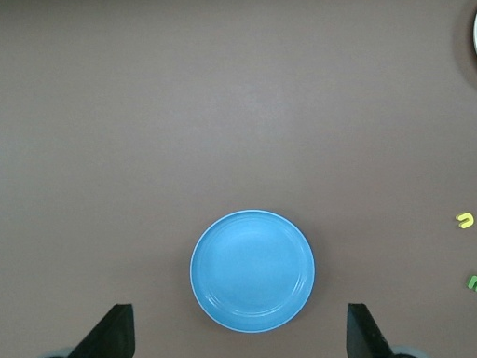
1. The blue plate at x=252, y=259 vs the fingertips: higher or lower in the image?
higher
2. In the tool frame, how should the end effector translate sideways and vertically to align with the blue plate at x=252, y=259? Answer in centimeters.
1.0 centimeters to the left and 11.4 centimeters down
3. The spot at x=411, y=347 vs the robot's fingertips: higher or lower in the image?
lower
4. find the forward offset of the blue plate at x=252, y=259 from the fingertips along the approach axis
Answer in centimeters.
41.8 centimeters
